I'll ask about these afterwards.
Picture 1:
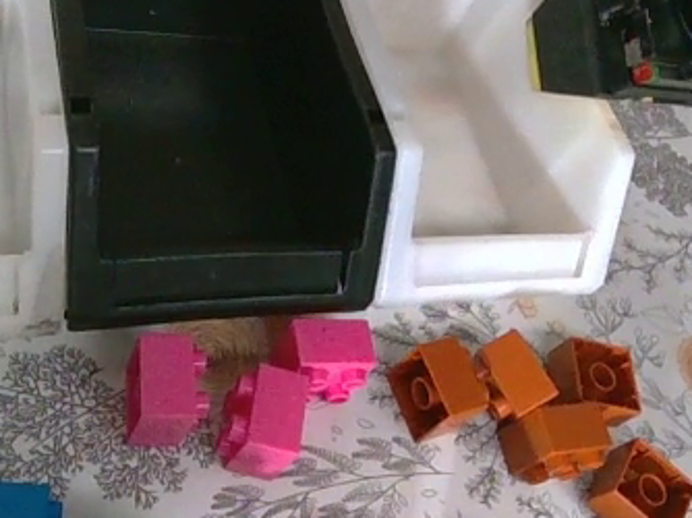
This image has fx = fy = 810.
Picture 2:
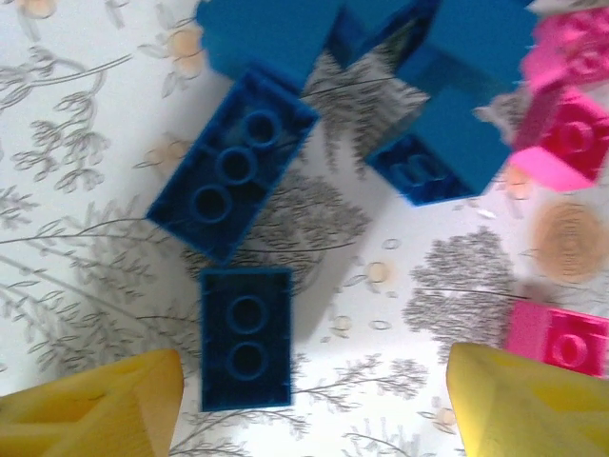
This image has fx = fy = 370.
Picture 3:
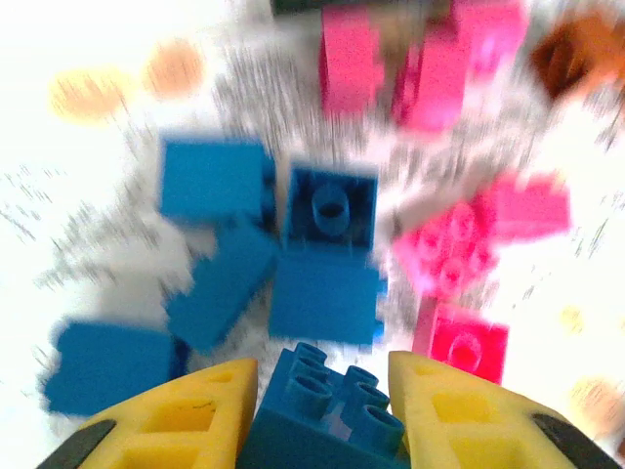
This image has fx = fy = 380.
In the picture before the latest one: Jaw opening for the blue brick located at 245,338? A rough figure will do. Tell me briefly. Approximately 0.03 metres.
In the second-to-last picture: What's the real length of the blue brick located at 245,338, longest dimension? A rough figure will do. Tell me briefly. Probably 0.05 metres.
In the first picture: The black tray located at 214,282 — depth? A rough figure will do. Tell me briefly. 0.30 metres.
